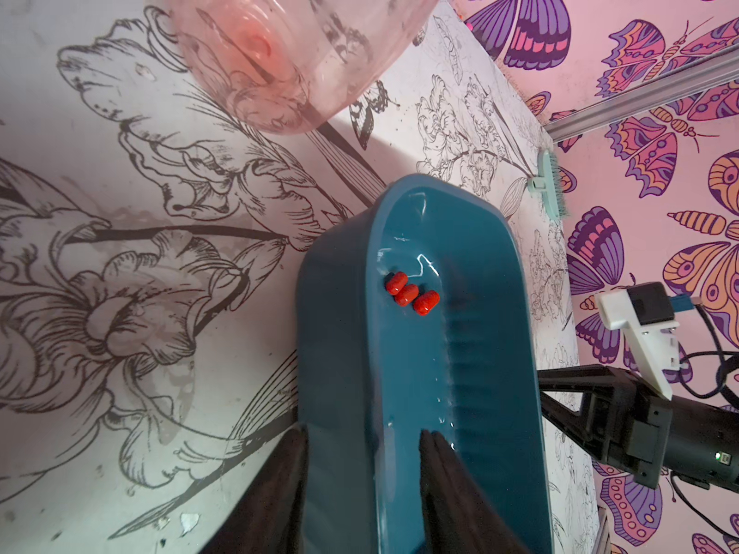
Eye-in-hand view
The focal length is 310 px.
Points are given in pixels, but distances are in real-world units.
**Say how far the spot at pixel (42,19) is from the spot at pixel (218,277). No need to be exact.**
Best guess: 10 cm.

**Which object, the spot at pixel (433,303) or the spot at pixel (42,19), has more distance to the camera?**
The spot at pixel (433,303) is more distant.

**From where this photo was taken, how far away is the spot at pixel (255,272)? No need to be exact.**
It's about 15 cm away.

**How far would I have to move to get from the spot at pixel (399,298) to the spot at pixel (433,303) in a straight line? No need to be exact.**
I get 3 cm.

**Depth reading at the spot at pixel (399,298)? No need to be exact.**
Approximately 21 cm.

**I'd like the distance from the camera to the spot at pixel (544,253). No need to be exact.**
51 cm or so.

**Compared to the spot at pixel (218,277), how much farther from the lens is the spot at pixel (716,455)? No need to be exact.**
It's 10 cm farther away.

